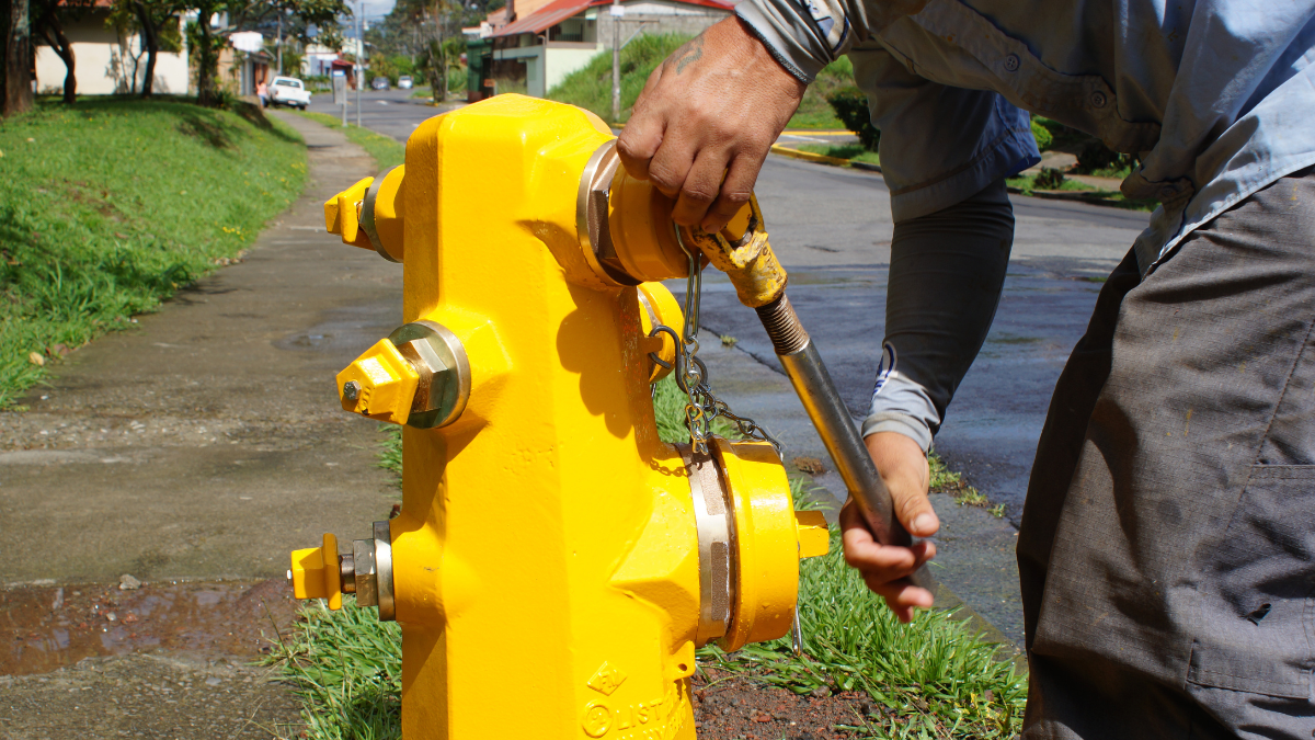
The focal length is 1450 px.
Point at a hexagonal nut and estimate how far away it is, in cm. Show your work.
Position in the image: (434, 373)
Edge pixels: (425, 321), (445, 425)
Span in pixels = sqrt((445 - 425)^2 + (425 - 321)^2) = 106 px
Real span: about 7.6 cm
Distance from the camera = focal length * real span / span in pixels = 1450 * 7.6 / 106 = 104.0 cm
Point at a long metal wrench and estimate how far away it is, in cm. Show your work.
Position in the image: (836, 425)
Edge pixels: (770, 305), (932, 591)
Span in pixels = sqrt((932 - 770)^2 + (591 - 305)^2) = 329 px
Real span: about 23.9 cm
Distance from the camera = focal length * real span / span in pixels = 1450 * 23.9 / 329 = 105.3 cm
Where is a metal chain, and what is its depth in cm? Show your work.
Position in the image: (698, 372)
Edge pixels: (672, 224), (706, 453)
Span in pixels = sqrt((706 - 672)^2 + (453 - 224)^2) = 232 px
Real span: about 18.0 cm
Distance from the camera = focal length * real span / span in pixels = 1450 * 18.0 / 232 = 112.5 cm
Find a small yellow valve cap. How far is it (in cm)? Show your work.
Position in the image: (379, 385)
Edge pixels: (341, 399), (414, 368)
Span in pixels = sqrt((414 - 341)^2 + (399 - 368)^2) = 79 px
Real span: about 5.6 cm
Distance from the camera = focal length * real span / span in pixels = 1450 * 5.6 / 79 = 102.8 cm
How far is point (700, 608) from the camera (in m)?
1.13
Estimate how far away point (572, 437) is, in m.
1.07
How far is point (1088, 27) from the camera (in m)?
1.11
